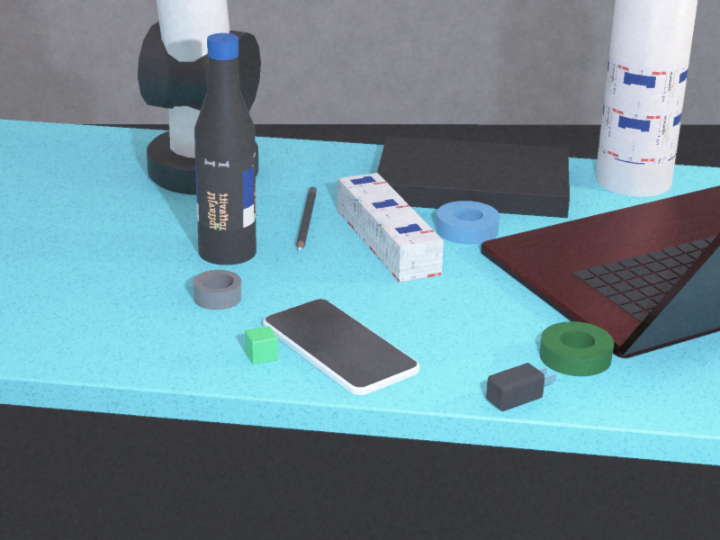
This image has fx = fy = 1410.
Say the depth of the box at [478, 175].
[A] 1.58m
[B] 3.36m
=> [A] 1.58m
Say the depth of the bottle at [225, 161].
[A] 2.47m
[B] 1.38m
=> [B] 1.38m
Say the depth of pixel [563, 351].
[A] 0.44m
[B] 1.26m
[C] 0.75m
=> [B] 1.26m
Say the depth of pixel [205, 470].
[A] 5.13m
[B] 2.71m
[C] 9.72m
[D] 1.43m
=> [B] 2.71m
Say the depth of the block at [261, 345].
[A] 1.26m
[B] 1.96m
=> [A] 1.26m
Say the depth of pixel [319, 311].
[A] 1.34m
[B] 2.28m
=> [A] 1.34m
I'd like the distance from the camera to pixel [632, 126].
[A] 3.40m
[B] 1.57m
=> [B] 1.57m
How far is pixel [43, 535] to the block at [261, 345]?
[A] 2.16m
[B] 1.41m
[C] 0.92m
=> [B] 1.41m
